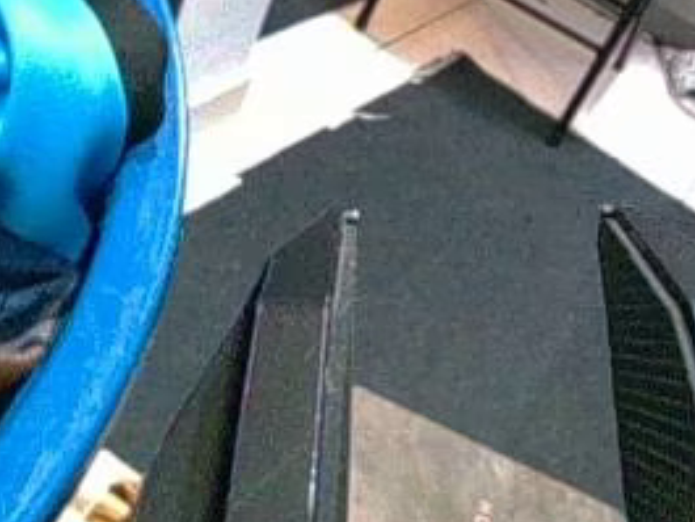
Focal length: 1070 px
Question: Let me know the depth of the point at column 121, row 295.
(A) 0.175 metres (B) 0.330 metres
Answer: A

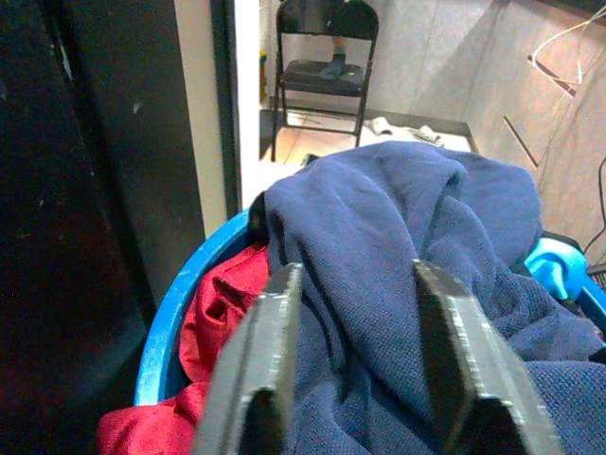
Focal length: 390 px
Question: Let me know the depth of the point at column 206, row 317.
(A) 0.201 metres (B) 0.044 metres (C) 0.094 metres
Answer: A

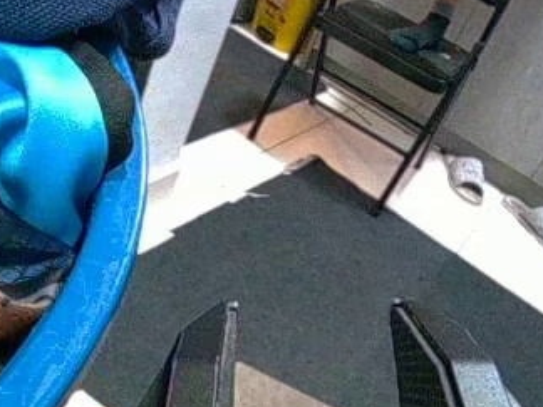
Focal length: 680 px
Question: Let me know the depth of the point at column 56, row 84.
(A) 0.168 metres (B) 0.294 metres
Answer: A

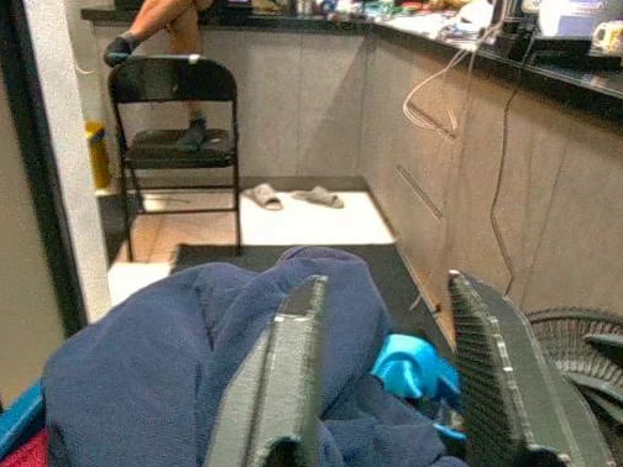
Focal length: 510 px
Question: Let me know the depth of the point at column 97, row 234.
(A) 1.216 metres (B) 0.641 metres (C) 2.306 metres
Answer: A

